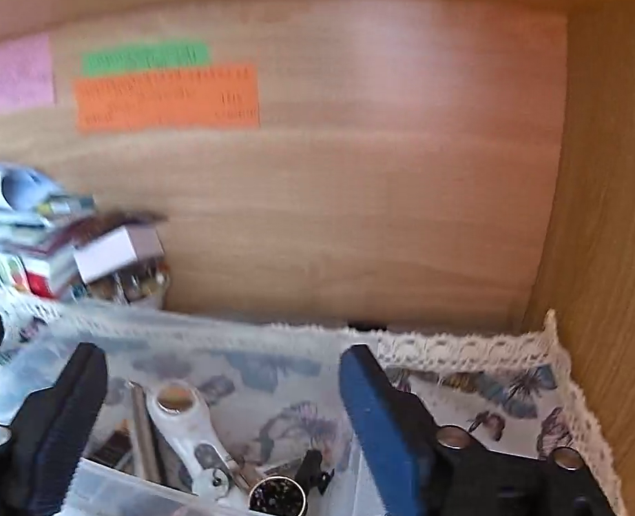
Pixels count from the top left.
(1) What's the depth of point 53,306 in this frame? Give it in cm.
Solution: 37.0 cm
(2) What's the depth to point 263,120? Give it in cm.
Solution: 39.5 cm
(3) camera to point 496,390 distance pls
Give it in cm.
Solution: 35.4 cm
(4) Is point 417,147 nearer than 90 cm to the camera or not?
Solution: yep
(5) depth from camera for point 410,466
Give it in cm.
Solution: 7.7 cm
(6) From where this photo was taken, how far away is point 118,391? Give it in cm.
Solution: 32.7 cm
